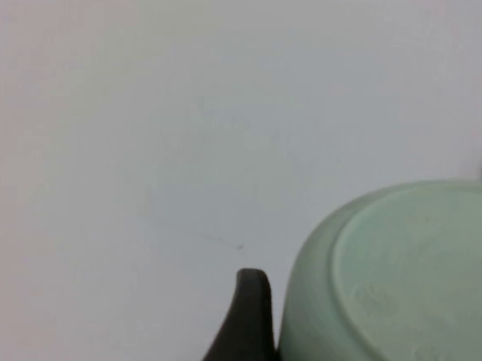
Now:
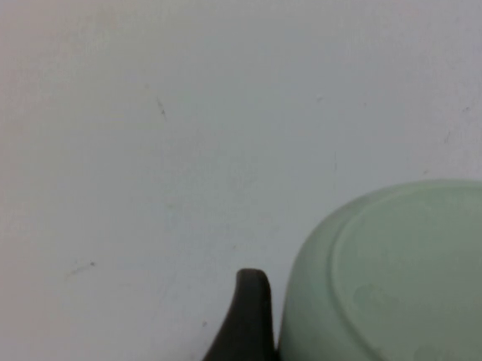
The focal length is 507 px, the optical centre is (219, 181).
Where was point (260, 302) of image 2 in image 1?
on the gripper
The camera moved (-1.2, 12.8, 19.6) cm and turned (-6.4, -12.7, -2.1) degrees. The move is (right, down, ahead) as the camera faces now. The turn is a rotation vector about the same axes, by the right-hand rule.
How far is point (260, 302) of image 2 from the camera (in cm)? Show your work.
Same point in image 1: it moves with the camera, so can't triangulate
Depth ≈ 9.6 cm
